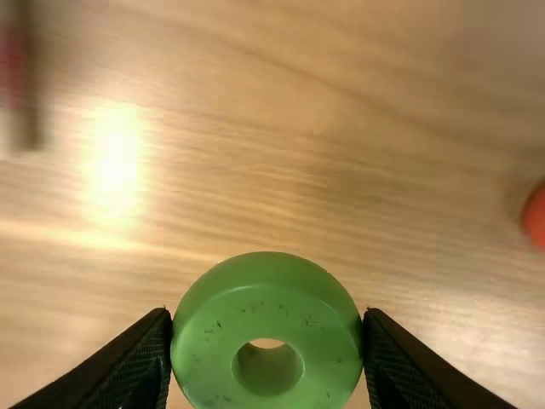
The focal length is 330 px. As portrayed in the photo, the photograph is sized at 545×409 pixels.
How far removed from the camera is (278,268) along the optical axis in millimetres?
84

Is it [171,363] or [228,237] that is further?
[228,237]

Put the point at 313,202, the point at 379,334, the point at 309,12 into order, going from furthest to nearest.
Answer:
the point at 313,202 → the point at 309,12 → the point at 379,334

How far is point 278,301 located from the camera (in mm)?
79

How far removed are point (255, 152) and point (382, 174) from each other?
0.068 m

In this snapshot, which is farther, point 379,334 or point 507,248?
point 507,248

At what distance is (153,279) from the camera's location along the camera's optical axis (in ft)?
0.647

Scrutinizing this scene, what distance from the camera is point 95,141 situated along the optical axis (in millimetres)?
171

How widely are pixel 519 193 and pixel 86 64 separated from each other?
0.233 meters

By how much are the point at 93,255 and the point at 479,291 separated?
0.231 meters

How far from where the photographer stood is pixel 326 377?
0.084 m

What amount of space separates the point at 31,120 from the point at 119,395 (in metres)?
0.160

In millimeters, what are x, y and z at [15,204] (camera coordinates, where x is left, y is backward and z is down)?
(141, -183, -1)

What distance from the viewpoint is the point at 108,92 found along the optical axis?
0.534 ft

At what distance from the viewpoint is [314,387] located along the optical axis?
0.085 meters

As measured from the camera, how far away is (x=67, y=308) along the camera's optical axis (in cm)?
20.5

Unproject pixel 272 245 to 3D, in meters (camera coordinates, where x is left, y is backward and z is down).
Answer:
(-0.003, -0.189, 0.023)
